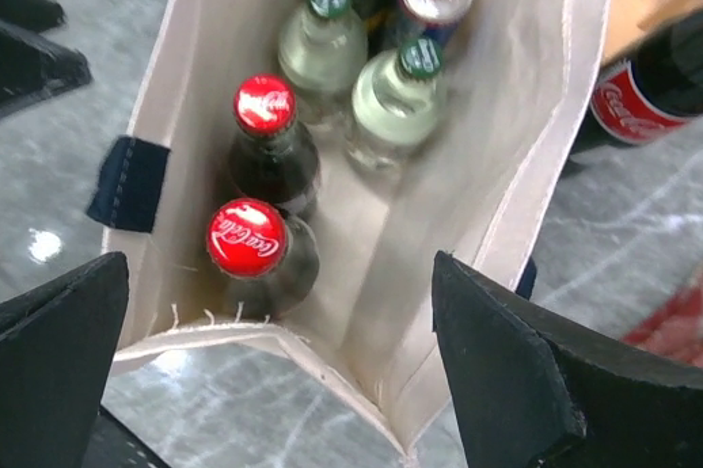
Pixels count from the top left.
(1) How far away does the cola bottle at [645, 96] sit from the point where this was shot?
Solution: approximately 31.3cm
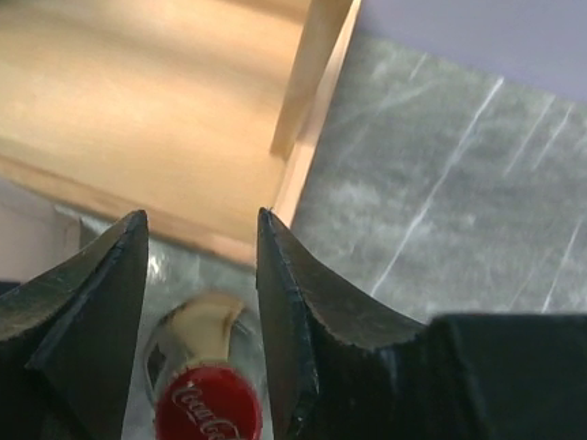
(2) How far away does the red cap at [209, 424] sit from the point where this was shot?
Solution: approximately 12.6cm
